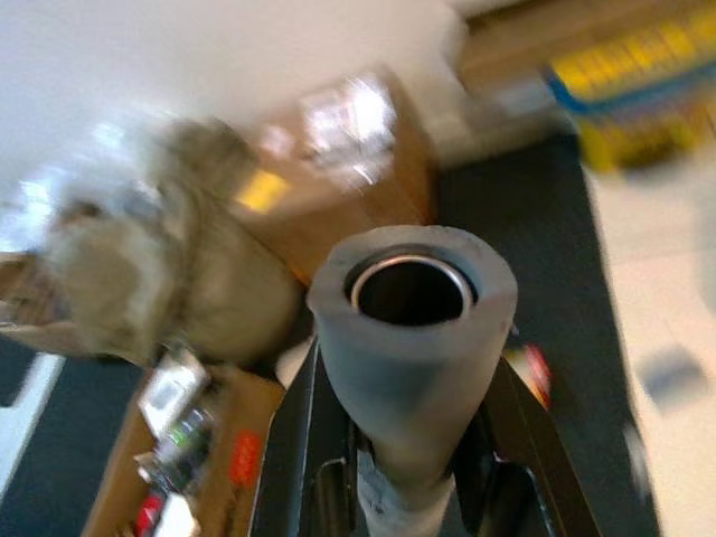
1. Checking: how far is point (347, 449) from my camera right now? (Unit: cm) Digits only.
6.7
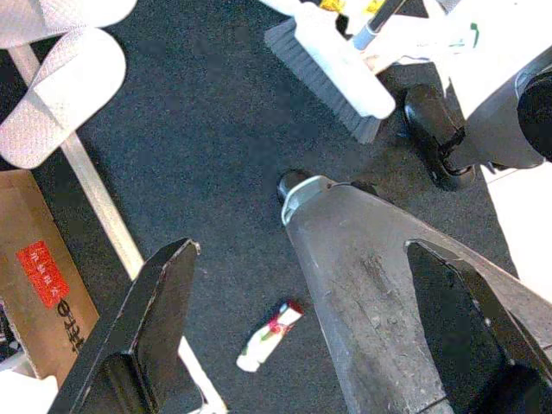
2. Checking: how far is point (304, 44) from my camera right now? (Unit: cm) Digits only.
56.1
